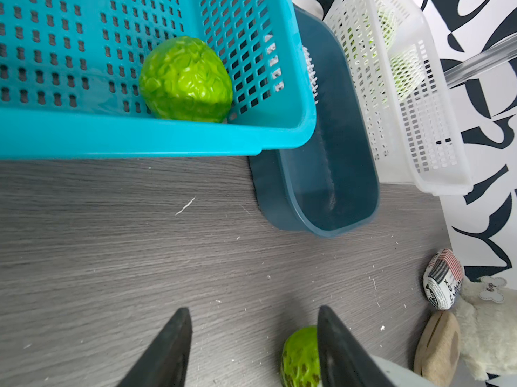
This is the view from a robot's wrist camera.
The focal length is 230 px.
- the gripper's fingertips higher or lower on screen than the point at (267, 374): Higher
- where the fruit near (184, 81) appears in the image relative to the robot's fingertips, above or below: Above
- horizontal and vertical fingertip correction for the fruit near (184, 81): Left by 1.8 in, up by 3.0 in
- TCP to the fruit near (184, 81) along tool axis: 4.6 in
